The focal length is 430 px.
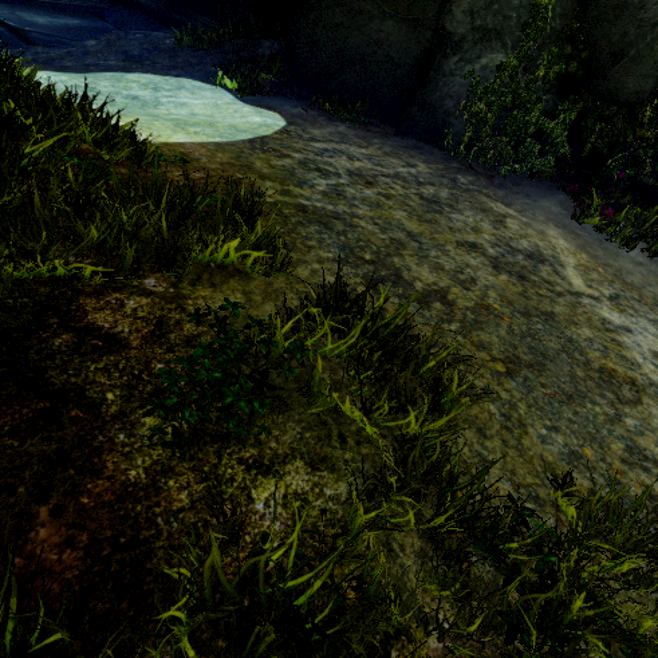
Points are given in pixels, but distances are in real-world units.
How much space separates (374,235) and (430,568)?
2922mm

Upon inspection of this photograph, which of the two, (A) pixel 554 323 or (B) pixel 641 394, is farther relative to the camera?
(A) pixel 554 323

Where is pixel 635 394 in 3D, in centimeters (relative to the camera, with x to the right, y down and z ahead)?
(223, 47, 321)

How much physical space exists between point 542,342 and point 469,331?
0.67m

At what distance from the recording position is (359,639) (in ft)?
4.32

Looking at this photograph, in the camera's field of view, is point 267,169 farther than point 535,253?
No

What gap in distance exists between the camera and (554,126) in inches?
253

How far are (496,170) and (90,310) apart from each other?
6.59 meters

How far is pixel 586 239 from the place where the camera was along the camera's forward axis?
18.4 ft

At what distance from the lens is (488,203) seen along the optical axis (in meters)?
5.83

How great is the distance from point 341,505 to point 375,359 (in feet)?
2.64

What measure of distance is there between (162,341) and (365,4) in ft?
22.4

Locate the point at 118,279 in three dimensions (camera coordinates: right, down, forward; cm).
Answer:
(-114, -27, 227)

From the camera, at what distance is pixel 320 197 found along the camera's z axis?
4261 mm

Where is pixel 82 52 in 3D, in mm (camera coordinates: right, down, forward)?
(-5005, -5600, 8263)

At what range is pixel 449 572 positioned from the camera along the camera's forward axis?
63.8 inches

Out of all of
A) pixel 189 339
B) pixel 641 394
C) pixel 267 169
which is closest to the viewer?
pixel 189 339

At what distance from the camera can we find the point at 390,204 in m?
4.77

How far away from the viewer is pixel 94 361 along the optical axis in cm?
183

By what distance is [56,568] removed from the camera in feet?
4.15

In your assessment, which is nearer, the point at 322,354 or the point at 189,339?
the point at 189,339

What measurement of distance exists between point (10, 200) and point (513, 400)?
3.01m

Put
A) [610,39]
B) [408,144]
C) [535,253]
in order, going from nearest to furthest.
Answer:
1. [535,253]
2. [610,39]
3. [408,144]
